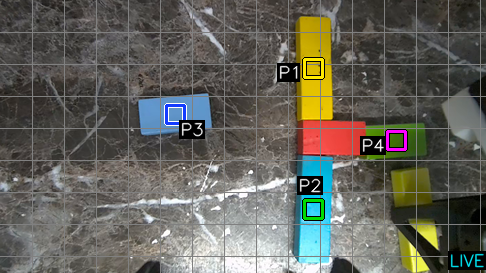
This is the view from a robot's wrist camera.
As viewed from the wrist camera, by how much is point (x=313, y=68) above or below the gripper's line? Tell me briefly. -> About 1.9 inches up.
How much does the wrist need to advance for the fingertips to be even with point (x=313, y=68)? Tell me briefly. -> 6.0 inches or so.
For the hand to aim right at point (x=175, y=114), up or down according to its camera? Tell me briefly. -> Up from the camera's view.
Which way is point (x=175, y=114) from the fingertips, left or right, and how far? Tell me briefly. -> Close to 2.3 inches to the left.
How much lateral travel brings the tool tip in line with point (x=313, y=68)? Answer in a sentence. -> It comes to 2.5 inches to the right.
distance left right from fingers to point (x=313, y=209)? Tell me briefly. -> 2.5 inches to the right, more or less.
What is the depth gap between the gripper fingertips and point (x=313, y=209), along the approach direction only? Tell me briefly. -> Still 3.7 inches.
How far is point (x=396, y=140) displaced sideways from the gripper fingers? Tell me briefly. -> Something like 5.6 inches to the right.
